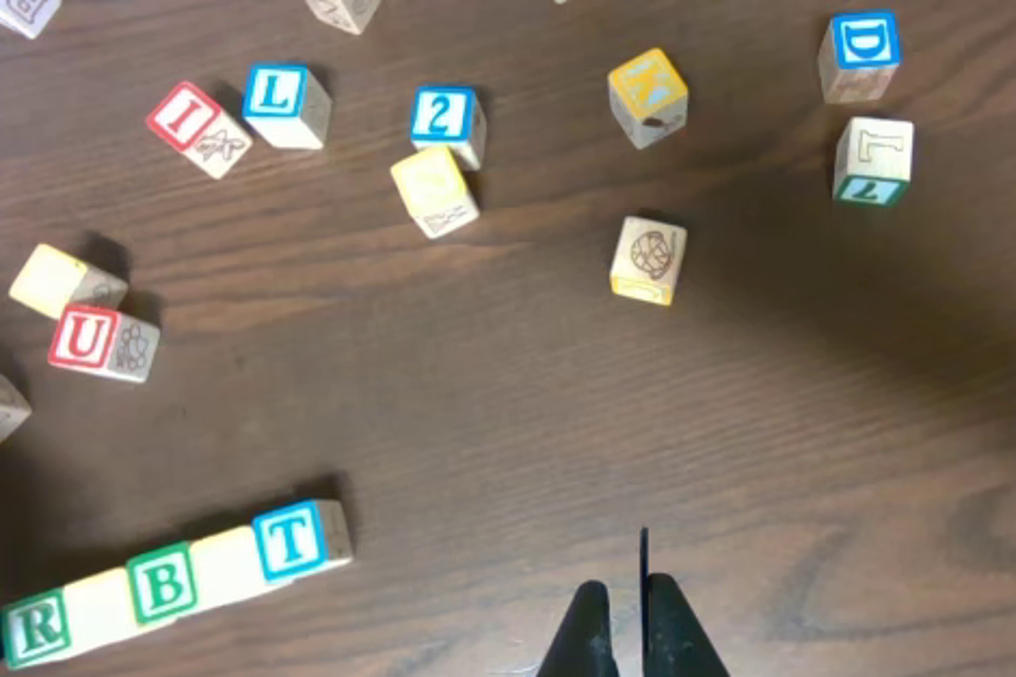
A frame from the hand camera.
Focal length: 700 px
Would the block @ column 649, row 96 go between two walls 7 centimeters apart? yes
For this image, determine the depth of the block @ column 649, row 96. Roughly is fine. 34 centimeters
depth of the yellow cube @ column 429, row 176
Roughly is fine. 34 centimeters
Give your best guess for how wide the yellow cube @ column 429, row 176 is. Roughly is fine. 3 centimeters
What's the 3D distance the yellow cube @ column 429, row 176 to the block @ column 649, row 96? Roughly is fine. 11 centimeters
